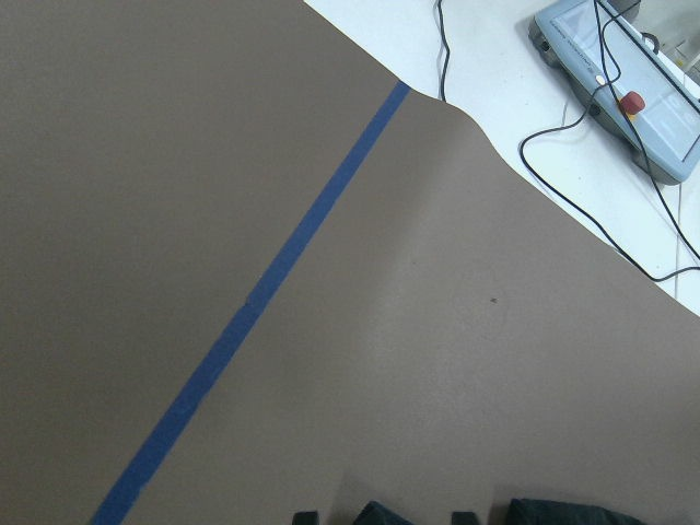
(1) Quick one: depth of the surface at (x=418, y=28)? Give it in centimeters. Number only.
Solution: 59.0
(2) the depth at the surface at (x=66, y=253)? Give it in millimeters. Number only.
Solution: 216
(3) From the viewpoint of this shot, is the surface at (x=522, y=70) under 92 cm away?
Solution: Yep.
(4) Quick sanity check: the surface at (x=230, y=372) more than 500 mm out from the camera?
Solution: Nope.
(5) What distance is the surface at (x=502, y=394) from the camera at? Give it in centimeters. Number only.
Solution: 28.9
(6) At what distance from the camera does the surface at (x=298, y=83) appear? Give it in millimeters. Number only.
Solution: 317
